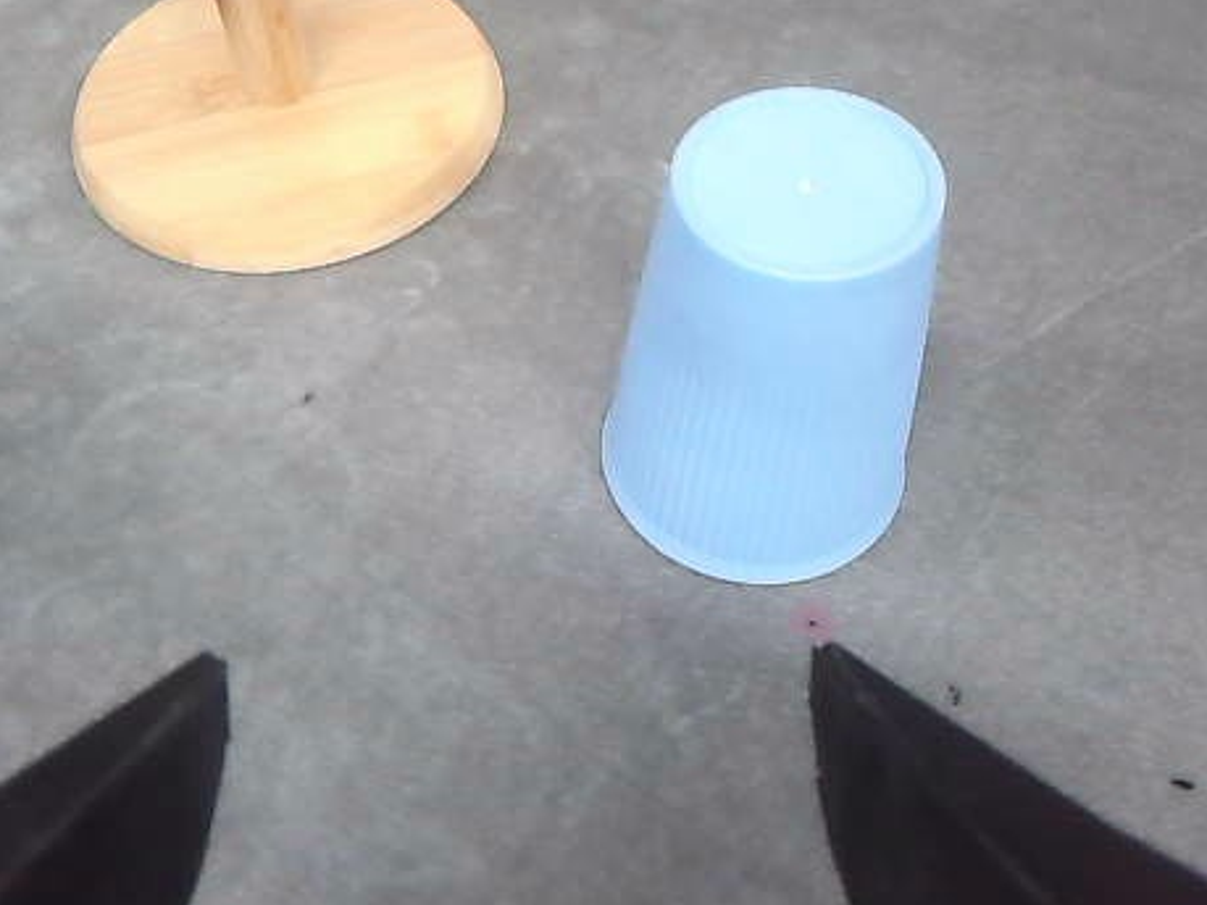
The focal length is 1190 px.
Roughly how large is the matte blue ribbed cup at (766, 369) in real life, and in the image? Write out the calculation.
Real span: about 12.6 cm
Edge pixels: (735, 581), (809, 86)
Apparent span = sqrt((809 - 735)^2 + (581 - 86)^2) = 501 px
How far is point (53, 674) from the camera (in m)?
0.31
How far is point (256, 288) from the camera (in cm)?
38.0
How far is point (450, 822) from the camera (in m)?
0.28
